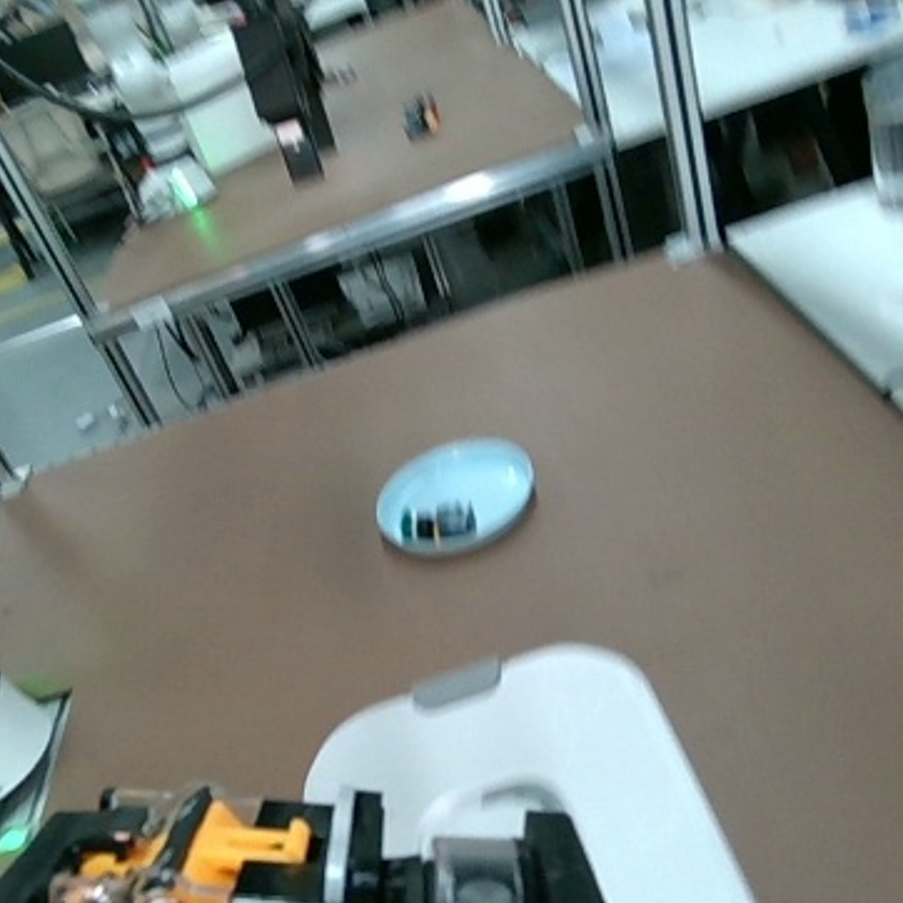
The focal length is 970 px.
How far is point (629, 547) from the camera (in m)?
0.954
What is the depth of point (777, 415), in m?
1.045
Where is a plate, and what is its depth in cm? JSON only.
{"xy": [482, 477], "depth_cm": 109.4}
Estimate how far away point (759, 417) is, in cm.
105.1
